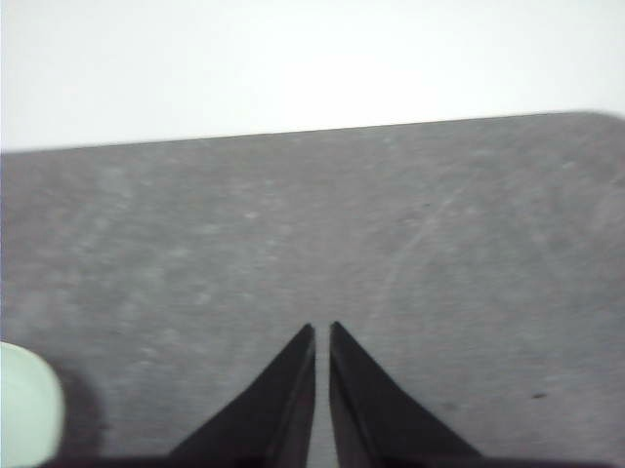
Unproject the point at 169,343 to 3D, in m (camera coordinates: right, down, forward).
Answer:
(-0.104, 0.077, 0.306)

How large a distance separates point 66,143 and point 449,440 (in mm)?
771

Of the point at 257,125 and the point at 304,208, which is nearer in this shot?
the point at 304,208

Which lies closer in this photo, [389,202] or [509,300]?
[509,300]

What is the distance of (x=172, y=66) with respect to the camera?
654mm

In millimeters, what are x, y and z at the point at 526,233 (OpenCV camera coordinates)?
(188, 1, 403)

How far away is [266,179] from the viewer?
0.54 m

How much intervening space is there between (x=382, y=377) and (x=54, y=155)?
70.9 centimetres

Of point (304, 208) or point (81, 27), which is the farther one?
point (81, 27)

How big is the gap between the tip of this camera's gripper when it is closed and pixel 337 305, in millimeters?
209

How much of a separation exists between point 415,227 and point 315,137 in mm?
298

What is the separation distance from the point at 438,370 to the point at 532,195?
274 millimetres

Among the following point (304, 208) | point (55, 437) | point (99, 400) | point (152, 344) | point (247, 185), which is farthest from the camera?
point (247, 185)

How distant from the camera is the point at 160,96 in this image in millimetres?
673

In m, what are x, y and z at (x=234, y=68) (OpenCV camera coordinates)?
(-0.128, -0.246, 0.660)

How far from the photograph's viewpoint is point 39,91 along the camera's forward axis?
2.162 feet

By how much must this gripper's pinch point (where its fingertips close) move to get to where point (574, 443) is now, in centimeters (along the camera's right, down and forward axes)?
(13.1, 8.0, 10.5)

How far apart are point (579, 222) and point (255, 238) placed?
305 mm

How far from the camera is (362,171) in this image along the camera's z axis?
1.799 ft

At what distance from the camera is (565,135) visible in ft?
2.02

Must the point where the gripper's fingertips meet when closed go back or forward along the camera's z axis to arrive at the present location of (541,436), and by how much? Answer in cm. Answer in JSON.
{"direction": "forward", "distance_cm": 10.9}

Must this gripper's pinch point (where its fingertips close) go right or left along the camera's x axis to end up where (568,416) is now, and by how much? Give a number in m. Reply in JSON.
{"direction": "right", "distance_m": 0.135}

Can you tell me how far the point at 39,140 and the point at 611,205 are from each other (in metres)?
0.78

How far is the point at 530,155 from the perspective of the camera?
56.0 cm

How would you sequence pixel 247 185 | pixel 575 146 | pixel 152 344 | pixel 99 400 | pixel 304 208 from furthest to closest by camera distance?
pixel 575 146 → pixel 247 185 → pixel 304 208 → pixel 152 344 → pixel 99 400

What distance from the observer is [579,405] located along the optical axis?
247 mm

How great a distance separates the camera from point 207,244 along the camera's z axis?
16.36 inches
